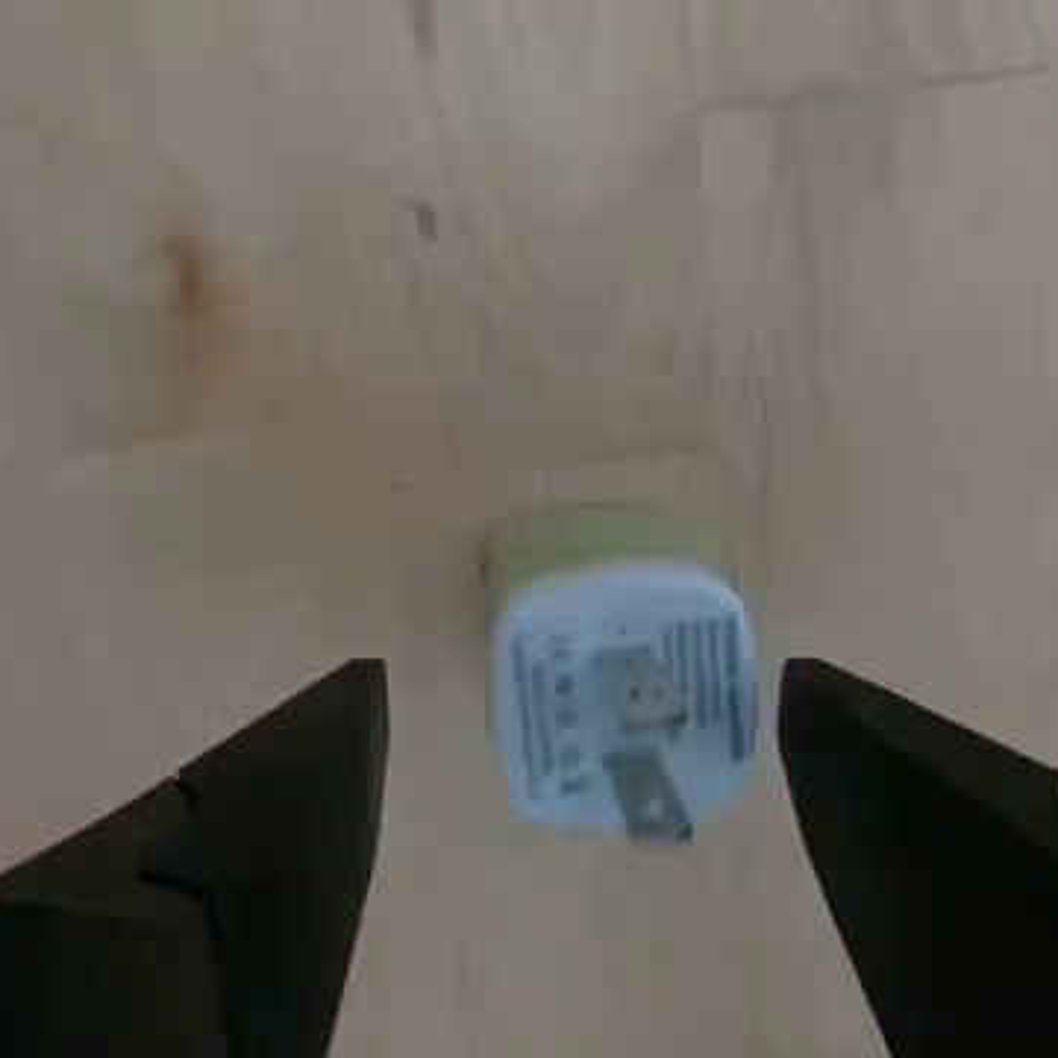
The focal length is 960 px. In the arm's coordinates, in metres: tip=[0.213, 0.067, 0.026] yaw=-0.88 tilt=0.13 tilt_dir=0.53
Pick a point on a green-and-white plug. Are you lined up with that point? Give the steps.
Green-and-white plug: at (624, 674)
Spot straight below the gripper: (582, 698)
Error right in the image ≈ 0.005 m
Error up in the image ≈ 0.004 m
Image right, in the arm's axes = (cos(yaw), sin(yaw)) = (cos(-0.88), sin(-0.88)) = (0.637, -0.771)
Image up, in the arm's axes = (-sin(yaw), cos(yaw)) = (0.771, 0.637)
Move = error right · image right + error up · image up = 0.005 · (0.637, -0.771) + 0.004 · (0.771, 0.637) = (0.006, -0.001) m
Goal = tip + move = (0.213, 0.067) + (0.006, -0.001) = (0.219, 0.066) m
Distance to move = √(0.006² + (-0.001)²) = 0.006 m
Lined up (within 0.02 m)? 0.006 < 0.02, so yes
